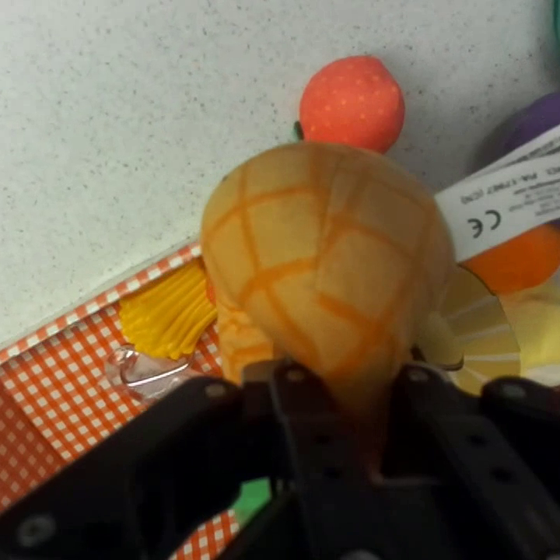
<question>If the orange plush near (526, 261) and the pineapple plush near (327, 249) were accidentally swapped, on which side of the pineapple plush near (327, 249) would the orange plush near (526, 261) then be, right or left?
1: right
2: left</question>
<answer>2</answer>
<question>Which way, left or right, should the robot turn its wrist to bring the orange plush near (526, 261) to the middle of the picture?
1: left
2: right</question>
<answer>2</answer>
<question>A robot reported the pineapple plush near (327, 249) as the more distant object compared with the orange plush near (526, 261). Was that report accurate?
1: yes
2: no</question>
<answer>2</answer>
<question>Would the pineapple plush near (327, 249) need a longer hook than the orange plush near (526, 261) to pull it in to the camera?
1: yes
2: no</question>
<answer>2</answer>
